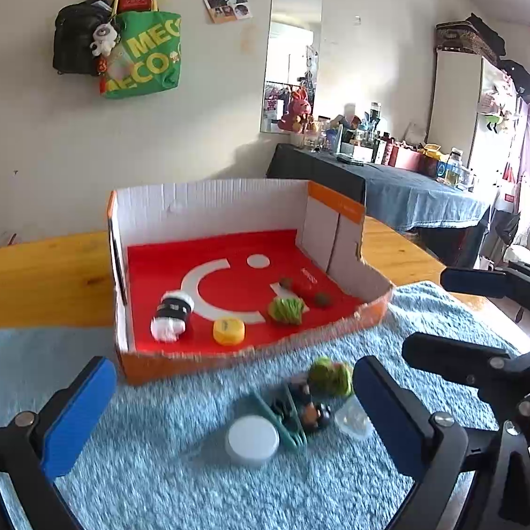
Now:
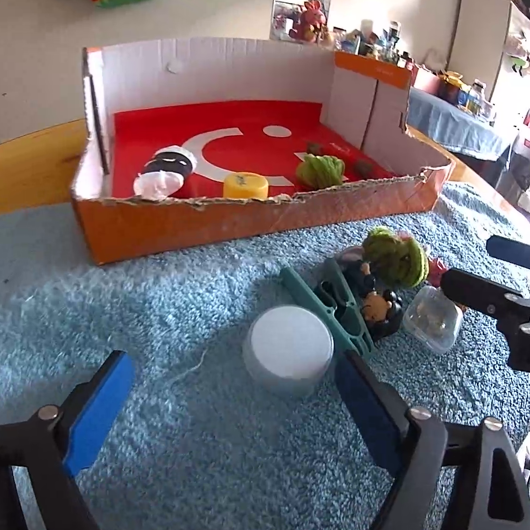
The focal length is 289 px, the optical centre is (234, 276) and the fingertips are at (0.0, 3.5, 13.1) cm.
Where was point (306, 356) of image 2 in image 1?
[261, 446]
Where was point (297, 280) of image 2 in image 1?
[259, 400]
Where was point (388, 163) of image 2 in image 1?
[346, 287]
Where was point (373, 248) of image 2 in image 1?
[314, 375]
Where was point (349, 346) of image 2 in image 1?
[288, 440]
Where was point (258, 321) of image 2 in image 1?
[233, 426]
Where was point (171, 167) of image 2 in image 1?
[176, 314]
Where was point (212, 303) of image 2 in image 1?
[206, 415]
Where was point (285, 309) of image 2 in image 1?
[251, 419]
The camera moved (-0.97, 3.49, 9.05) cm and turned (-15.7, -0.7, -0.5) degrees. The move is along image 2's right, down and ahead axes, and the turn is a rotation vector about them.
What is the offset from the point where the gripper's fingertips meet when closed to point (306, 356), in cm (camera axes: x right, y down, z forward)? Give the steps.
Same point in image 1: (261, 446)
Lens distortion: noticeable, but triangulation still works here
With the camera's turn undone = (261, 446) rotated by (15.7, 0.7, 0.5) degrees = (260, 353)
Disparity in x = 260 - 306 = -46 px
Pixels from centre = 260 - 234 = 26 px
Depth = (focal length * move right - pixels from centre * move ahead) / disparity = (289 * (-0.97) - 26 * 9.05) / (-46) = (-280.33 - 235.3) / (-46) = -515.63 / (-46) = 11.2 cm
Right of the camera: about 2.9 cm
Down from the camera: about 3.3 cm
From the fingertips = (right, down, depth) - fingertips = (2.9, 3.3, 11.2) - (0.0, 3.5, 13.1) = (2.9, -0.2, -1.9) cm
Between the fingers? maybe
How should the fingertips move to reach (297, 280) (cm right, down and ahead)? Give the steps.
Same point in image 1: (259, 400)
Lens distortion: small
With the camera's turn undone = (259, 400) rotated by (15.7, 0.7, 0.5) degrees = (260, 314)
Disparity in x = 260 - 297 = -37 px
Pixels from centre = 260 - 234 = 26 px
Depth = (focal length * move right - pixels from centre * move ahead) / disparity = (289 * (-0.97) - 26 * 9.05) / (-37) = (-280.33 - 235.3) / (-37) = -515.63 / (-37) = 13.9 cm
Right of the camera = (x - centre x) * depth / focal length = (297 - 234) * 13.9 / 289 = 3.0 cm
Down from the camera = (y - centre y) * depth / focal length = (280 - 276) * 13.9 / 289 = 0.2 cm
From the fingertips = (right, down, depth) - fingertips = (3.0, 0.2, 13.9) - (0.0, 3.5, 13.1) = (3.0, -3.3, 0.8) cm
Between the fingers? no
